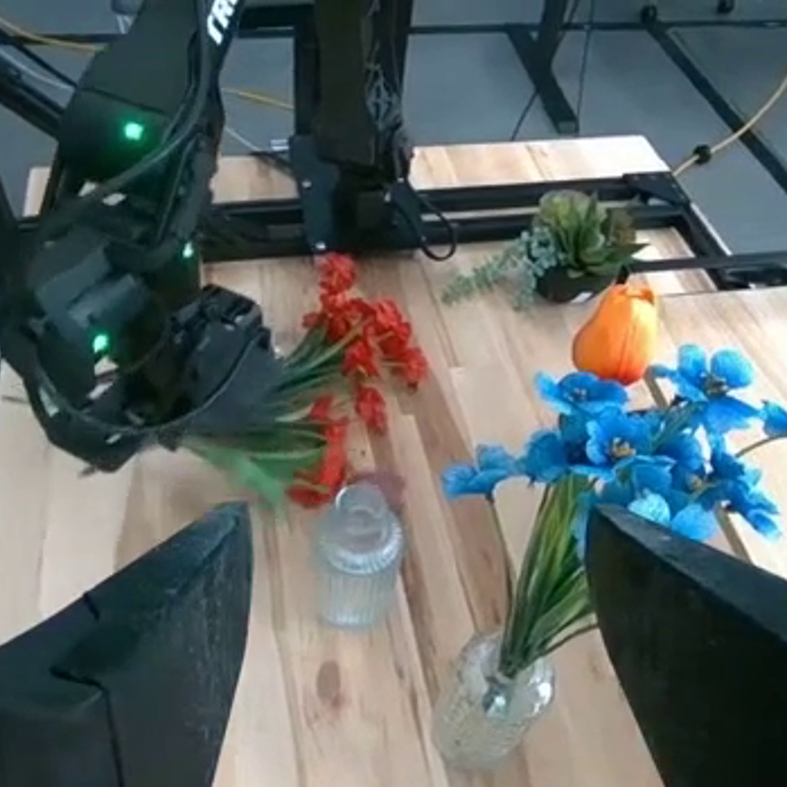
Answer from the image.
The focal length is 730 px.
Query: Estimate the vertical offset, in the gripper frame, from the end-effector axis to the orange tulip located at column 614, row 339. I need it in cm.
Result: Shift 2.6 cm down.
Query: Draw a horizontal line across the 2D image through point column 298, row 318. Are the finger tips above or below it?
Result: In the 2D image, the finger tips are below point column 298, row 318.
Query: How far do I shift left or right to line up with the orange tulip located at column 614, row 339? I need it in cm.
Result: My estimate is 9.2 cm to the right.
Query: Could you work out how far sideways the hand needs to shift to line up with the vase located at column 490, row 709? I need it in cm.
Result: Probably 5.7 cm to the right.
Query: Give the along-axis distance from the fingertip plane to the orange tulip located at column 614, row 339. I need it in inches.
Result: Roughly 7.7 in ahead of the tips.
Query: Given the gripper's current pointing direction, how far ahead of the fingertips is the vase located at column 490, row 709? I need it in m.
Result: Roughly 0.216 m.
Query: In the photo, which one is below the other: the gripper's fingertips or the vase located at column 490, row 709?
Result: In the photo, the vase located at column 490, row 709 is below the gripper's fingertips.
